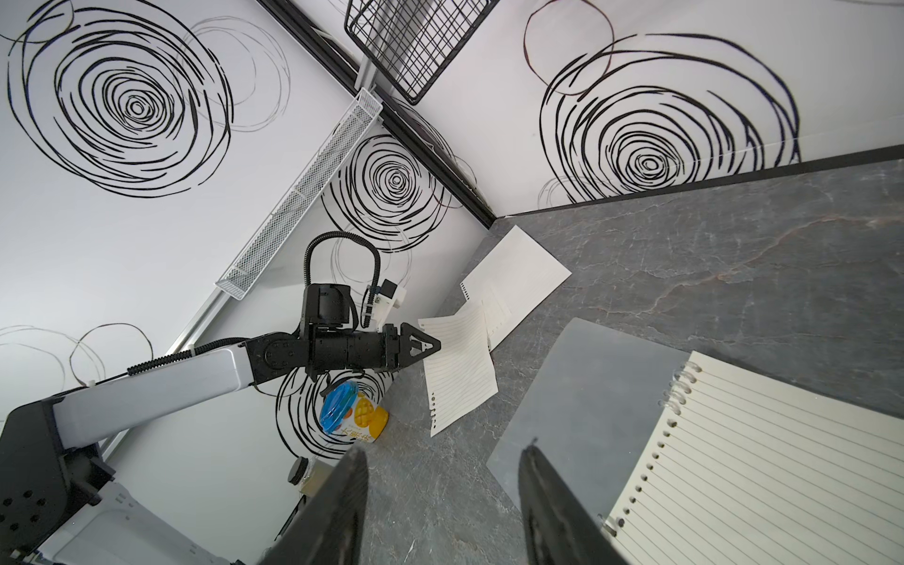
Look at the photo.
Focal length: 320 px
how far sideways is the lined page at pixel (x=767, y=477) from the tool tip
Right 21.5 centimetres.
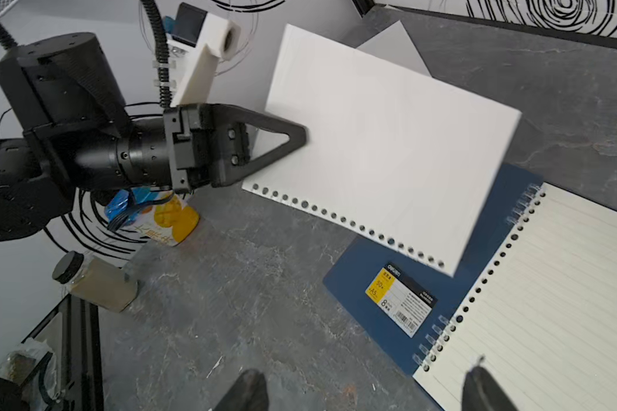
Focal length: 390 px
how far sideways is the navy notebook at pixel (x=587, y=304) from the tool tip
Right 17.0 centimetres.
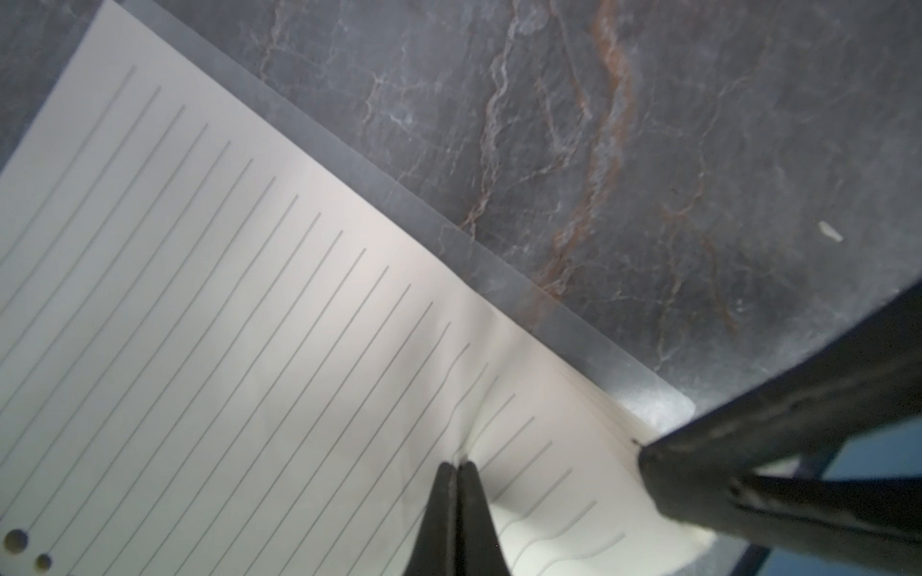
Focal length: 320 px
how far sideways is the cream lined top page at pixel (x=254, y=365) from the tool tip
Left 6.2 centimetres.
